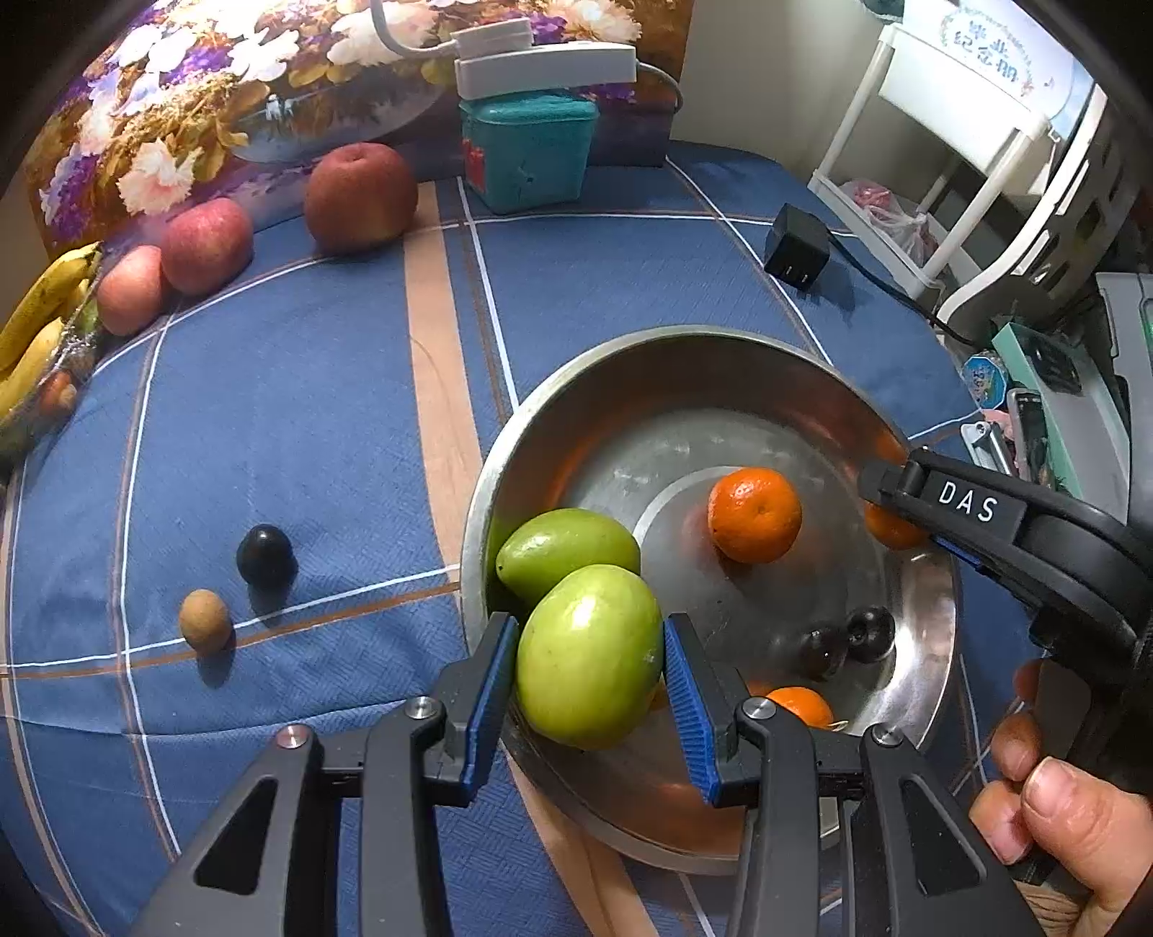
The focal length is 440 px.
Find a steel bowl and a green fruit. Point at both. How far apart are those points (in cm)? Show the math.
Steel bowl: at (630, 434), depth ≈ 19.6 cm
Green fruit: at (590, 655), depth ≈ 9.9 cm
Difference in the image plane ≈ 7.0 cm
Depth difference = 19.6 - 9.9 = 9.7 cm
Total distance = √(difference in the image plane² + depth difference²) = √(7.0² + 9.7²) = 12.0 cm
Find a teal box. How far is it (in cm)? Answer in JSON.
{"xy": [526, 144], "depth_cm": 20.7}
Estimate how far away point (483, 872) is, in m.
0.125
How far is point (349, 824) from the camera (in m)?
0.126
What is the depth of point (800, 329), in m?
0.251
